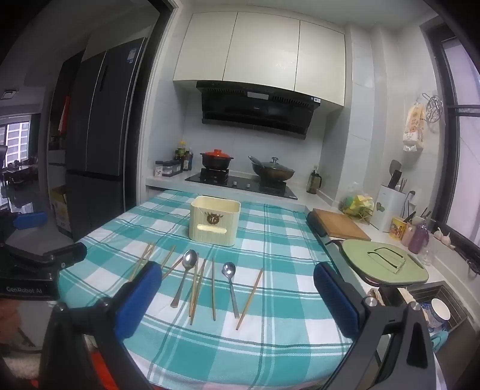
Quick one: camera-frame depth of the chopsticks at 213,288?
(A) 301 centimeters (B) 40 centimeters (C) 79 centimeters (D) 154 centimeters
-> B
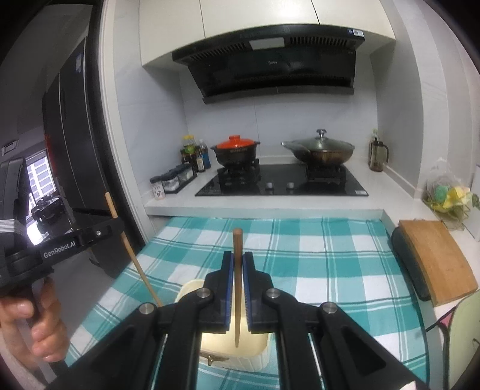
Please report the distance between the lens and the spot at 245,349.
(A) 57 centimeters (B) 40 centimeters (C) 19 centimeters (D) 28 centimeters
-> D
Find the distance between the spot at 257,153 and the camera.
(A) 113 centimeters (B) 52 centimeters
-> A
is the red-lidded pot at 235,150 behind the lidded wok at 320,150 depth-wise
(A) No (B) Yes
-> B
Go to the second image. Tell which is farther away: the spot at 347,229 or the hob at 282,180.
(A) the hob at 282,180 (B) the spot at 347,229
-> A
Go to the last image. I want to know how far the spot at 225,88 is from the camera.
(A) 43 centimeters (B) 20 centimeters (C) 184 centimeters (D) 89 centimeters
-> D
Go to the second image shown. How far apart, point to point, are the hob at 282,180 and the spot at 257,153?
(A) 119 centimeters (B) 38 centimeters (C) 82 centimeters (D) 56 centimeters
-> B
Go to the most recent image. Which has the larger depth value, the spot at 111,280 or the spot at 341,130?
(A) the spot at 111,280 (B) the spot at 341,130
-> A
